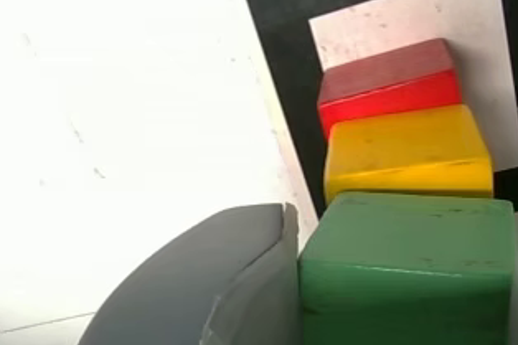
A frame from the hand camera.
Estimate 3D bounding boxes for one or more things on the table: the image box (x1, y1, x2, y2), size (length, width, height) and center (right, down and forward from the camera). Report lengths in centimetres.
1. red block: [318, 40, 462, 140]; [4.0, 1.2, 4.1]; [4.0, -2.9, 20.6] cm

